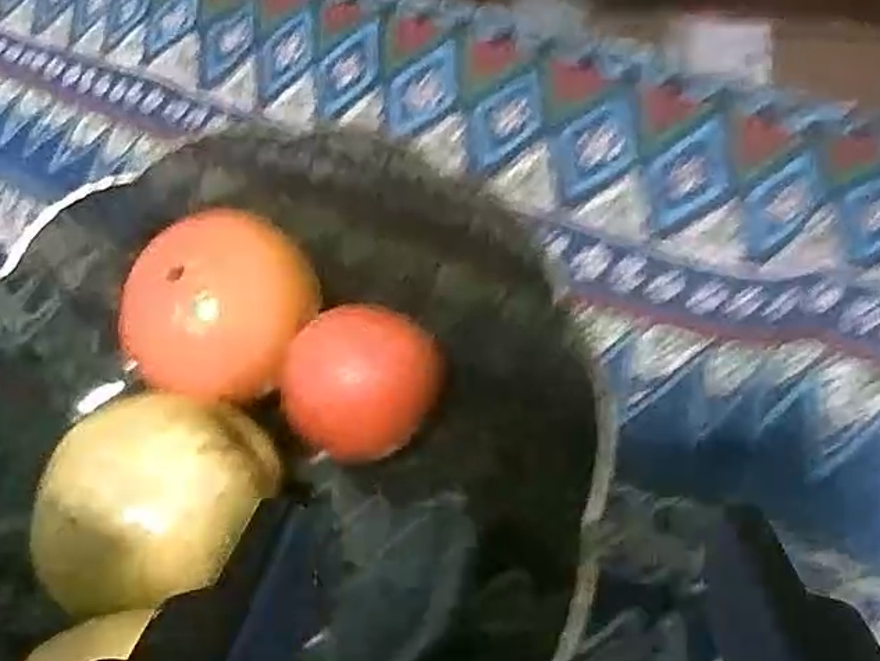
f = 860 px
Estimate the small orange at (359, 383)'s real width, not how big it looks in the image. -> Approximately 45 mm.
